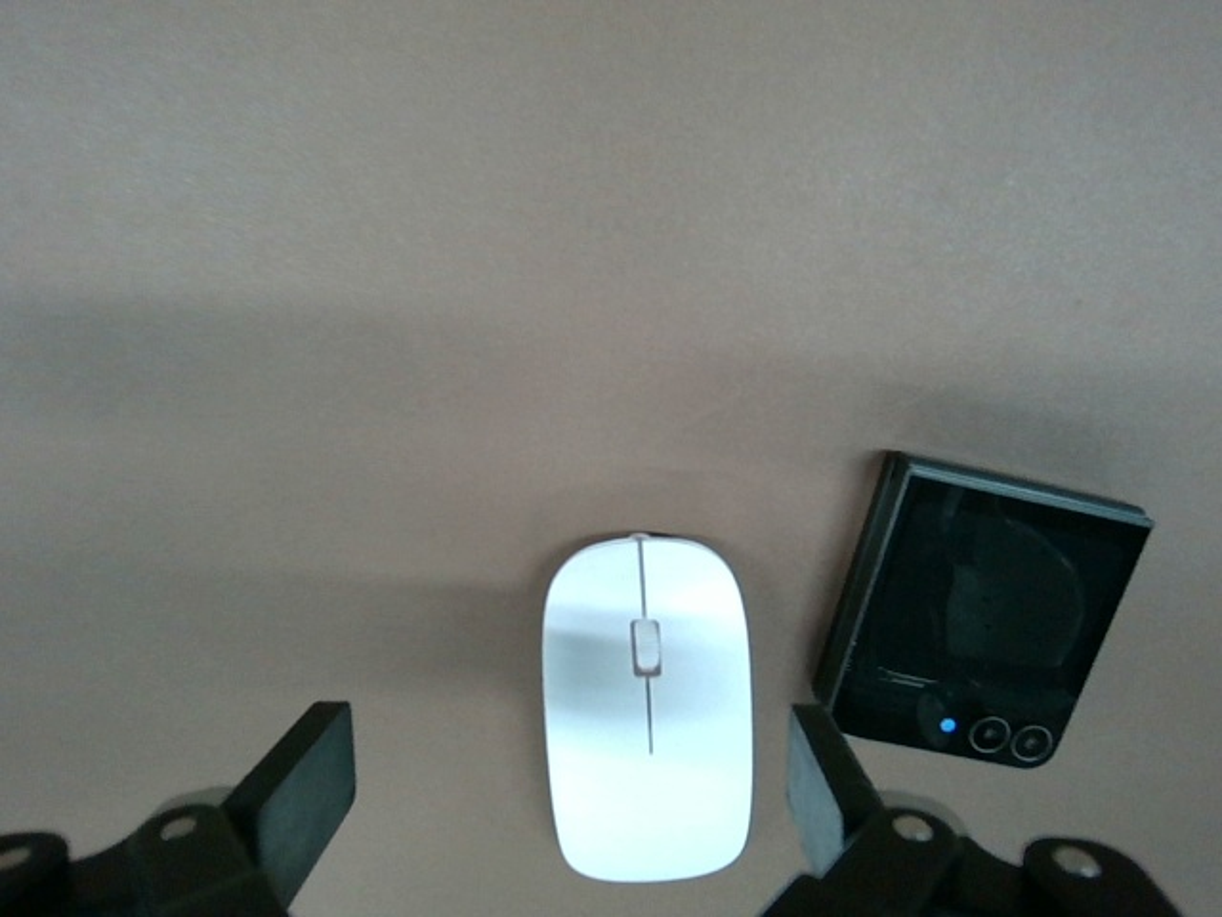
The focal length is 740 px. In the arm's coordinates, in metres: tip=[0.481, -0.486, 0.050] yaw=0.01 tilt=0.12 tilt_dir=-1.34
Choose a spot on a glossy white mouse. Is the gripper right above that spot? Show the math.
Glossy white mouse: at (646, 703)
Where the gripper would land: (575, 673)
Gap right in the picture ≈ 0.019 m
Gap up in the picture ≈ -0.008 m
Picture right, in the arm's axes = (cos(yaw), sin(yaw)) = (cos(0.01), sin(0.01)) = (1.000, 0.010)
Picture up, in the arm's axes = (-sin(yaw), cos(yaw)) = (-0.010, 1.000)
Move = gap right * picture right + gap up * picture up = 0.019 * (1.000, 0.010) + (-0.008) * (-0.010, 1.000) = (0.019, -0.008) m
New position = tip + move = (0.481, -0.486) + (0.019, -0.008) = (0.500, -0.494) m
Length of the move = sqrt(0.019^2 + (-0.008)^2) = 0.021 m
Lined up (within 0.02 m)? 0.021 >= 0.02, so no
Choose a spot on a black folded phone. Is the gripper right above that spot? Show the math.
Black folded phone: at (984, 612)
Where the gripper would land: (575, 673)
Gap right in the picture ≈ 0.113 m
Gap up in the picture ≈ 0.011 m
Picture right, in the arm's axes = (cos(yaw), sin(yaw)) = (cos(0.01), sin(0.01)) = (1.000, 0.010)
Picture up, in the arm's axes = (-sin(yaw), cos(yaw)) = (-0.010, 1.000)
Move = gap right * picture right + gap up * picture up = 0.113 * (1.000, 0.010) + 0.011 * (-0.010, 1.000) = (0.113, 0.012) m
New position = tip + move = (0.481, -0.486) + (0.113, 0.012) = (0.594, -0.474) m
Length of the move = sqrt(0.113^2 + 0.012^2) = 0.114 m
Lined up (within 0.02 m)? 0.114 >= 0.02, so no
